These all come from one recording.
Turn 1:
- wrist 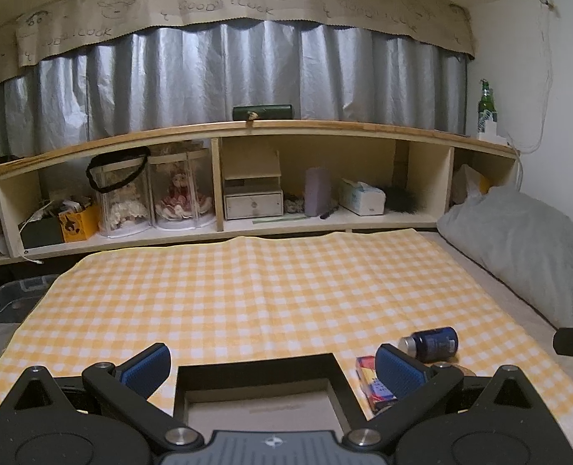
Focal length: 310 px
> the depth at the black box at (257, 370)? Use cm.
35.9 centimeters
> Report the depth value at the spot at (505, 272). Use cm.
62.0 centimeters
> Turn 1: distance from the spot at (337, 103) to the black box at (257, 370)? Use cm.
97.6 centimeters
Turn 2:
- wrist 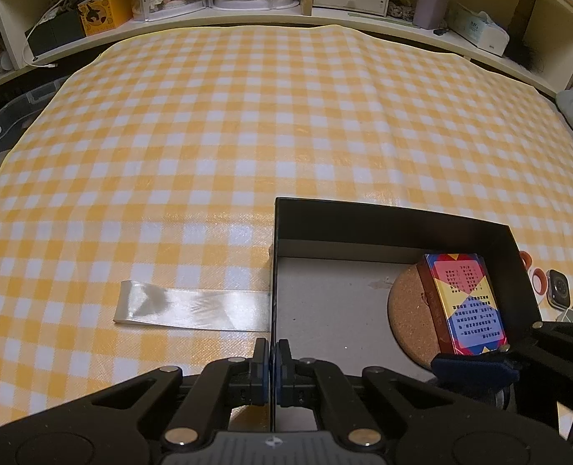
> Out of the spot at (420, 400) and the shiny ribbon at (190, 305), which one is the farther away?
the shiny ribbon at (190, 305)
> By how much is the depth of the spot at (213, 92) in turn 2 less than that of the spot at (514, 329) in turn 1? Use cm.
11.2 centimeters
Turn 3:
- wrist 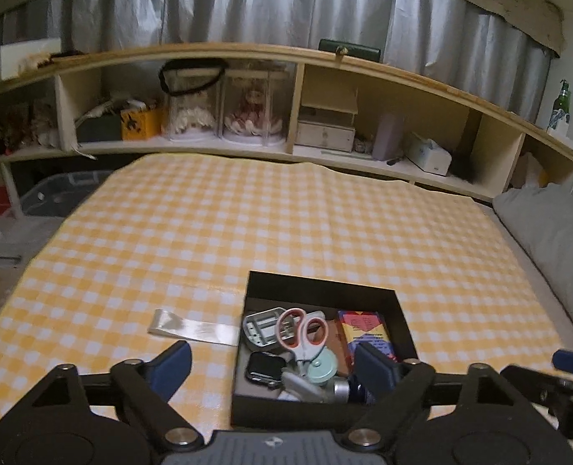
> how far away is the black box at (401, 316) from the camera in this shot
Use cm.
36.4 centimeters
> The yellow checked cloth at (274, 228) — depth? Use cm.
57.0 centimeters
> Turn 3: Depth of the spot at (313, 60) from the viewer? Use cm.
67.0 centimeters
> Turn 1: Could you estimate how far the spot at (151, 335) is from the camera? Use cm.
46.8 centimeters
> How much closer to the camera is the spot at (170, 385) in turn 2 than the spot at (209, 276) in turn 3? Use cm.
37.1 centimeters
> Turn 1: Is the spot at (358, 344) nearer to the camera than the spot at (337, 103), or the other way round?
the spot at (358, 344)
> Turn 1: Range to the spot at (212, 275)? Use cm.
65.5 centimeters
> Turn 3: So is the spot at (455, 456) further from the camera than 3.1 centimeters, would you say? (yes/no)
yes
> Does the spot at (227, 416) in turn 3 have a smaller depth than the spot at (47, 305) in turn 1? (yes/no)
yes
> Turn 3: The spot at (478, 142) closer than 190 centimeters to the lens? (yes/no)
yes
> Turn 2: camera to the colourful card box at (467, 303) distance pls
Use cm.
21.1 centimeters
